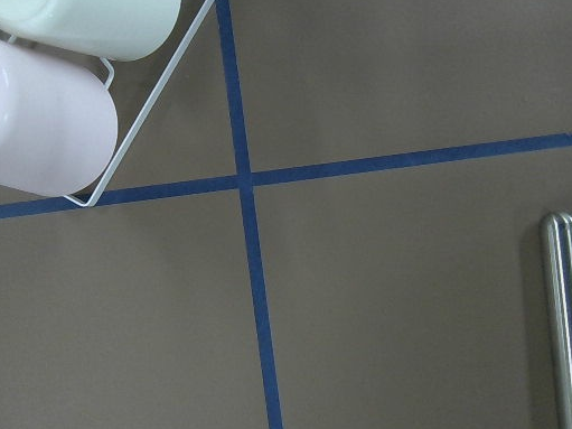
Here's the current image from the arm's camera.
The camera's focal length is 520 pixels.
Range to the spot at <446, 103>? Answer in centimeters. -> 37.9
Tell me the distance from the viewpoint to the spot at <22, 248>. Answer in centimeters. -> 36.6
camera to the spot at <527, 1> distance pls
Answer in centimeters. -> 38.1
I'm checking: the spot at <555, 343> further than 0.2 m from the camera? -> Yep.
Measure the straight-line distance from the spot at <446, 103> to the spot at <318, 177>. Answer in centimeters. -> 10.5
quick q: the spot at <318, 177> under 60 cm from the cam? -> Yep.
